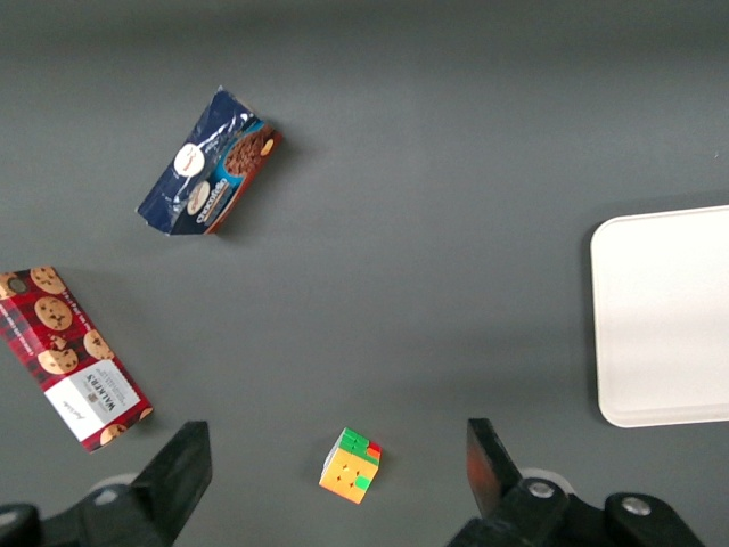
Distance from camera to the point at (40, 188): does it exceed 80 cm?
no

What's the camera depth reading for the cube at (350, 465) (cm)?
52.0

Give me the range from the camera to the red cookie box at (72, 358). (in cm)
52.7

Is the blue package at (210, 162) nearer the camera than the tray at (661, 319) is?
yes

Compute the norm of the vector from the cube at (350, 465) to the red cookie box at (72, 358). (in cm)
35.7

